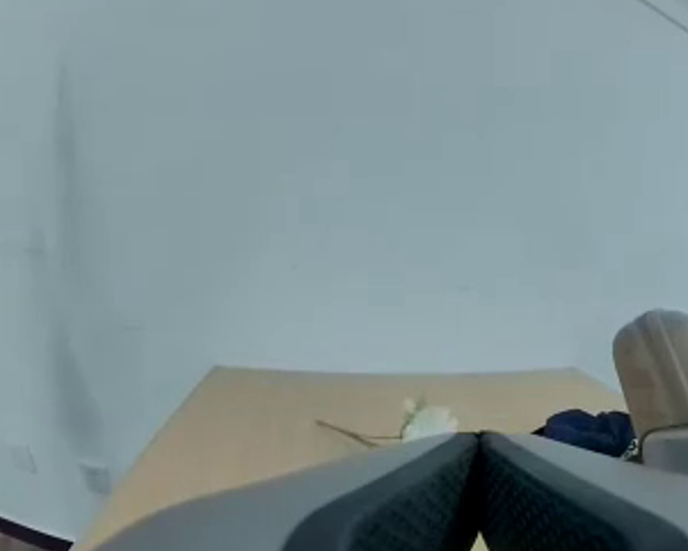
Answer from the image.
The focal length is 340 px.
<question>How far is the point at (666, 273) from me, looking through this camera?</question>
<answer>90.9 cm</answer>
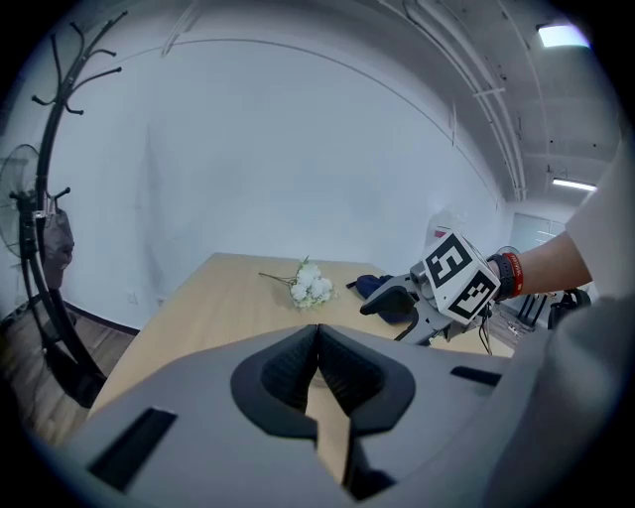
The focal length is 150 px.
<question>How far is the point at (403, 278) from me, looking through this camera?</question>
<answer>24.1 cm</answer>
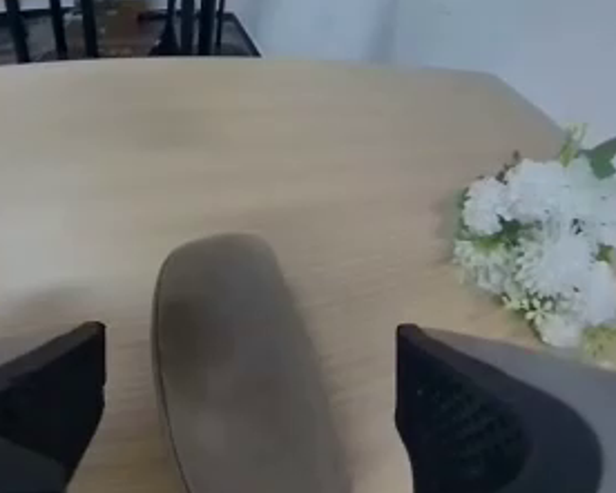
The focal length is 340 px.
<question>How far is the point at (398, 458) from me, looking through this camera?</question>
<answer>20.3 cm</answer>
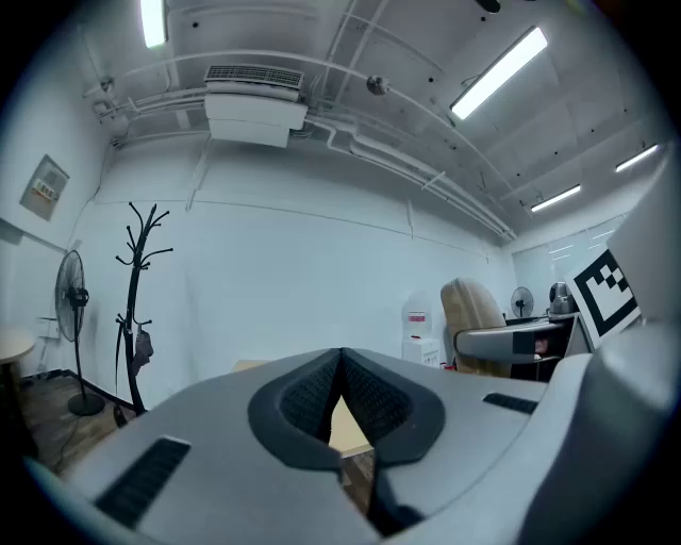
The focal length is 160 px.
<question>How far is the point at (225, 196) from me, looking through this camera?</question>
<answer>147.0 cm</answer>
